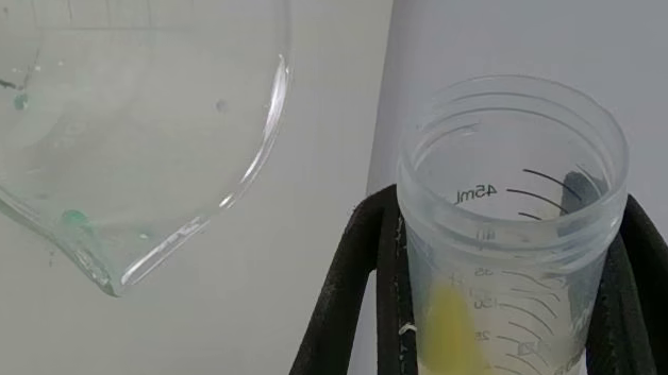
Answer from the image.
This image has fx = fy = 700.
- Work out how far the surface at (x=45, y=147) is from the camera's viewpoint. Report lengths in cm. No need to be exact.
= 22
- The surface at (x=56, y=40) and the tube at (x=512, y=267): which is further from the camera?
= surface at (x=56, y=40)
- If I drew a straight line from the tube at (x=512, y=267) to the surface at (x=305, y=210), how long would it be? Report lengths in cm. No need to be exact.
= 25
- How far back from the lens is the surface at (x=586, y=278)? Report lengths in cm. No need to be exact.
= 10
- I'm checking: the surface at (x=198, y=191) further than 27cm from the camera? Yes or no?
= no
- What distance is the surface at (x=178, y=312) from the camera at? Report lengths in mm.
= 275
